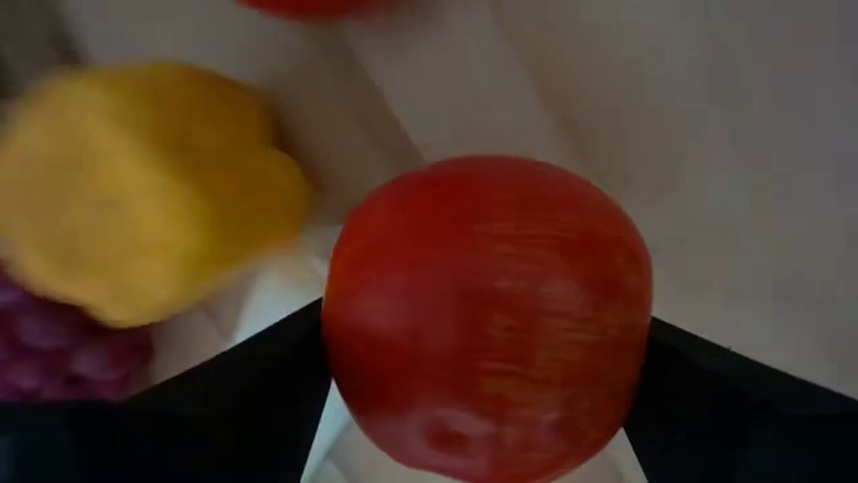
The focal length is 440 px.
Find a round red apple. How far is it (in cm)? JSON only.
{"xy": [489, 315], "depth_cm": 6.7}
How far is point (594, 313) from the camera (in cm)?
6.8
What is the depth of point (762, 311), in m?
0.163
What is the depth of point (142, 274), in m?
0.117
